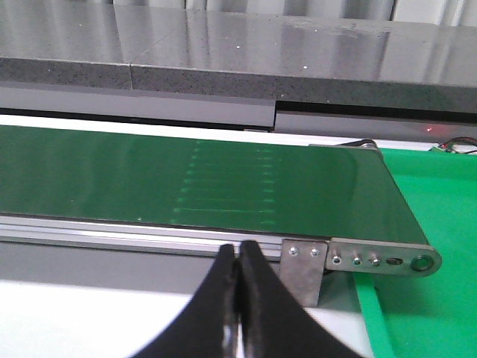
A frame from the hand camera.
The distance from the fingertips to the bolted metal bracket @ (303,256) is 16.9 centimetres.
